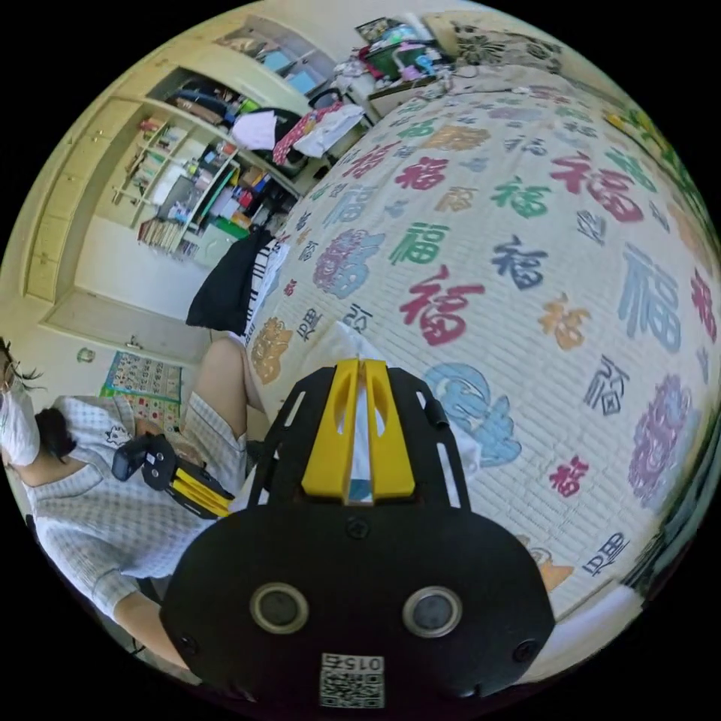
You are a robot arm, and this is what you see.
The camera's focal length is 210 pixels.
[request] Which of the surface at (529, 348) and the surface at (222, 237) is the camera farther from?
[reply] The surface at (222, 237)
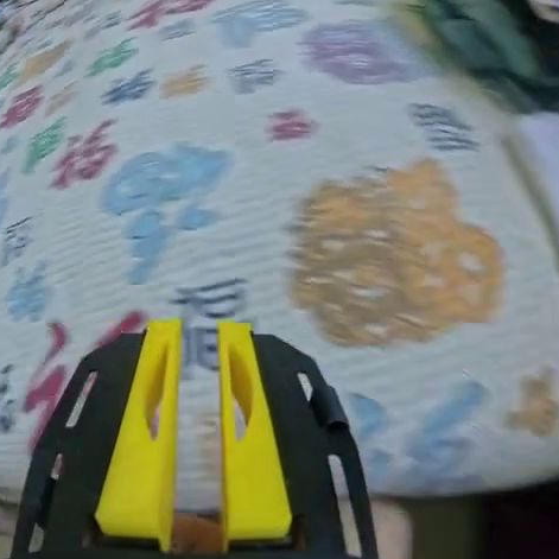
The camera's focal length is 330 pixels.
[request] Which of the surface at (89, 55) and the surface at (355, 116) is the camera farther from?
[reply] The surface at (89, 55)
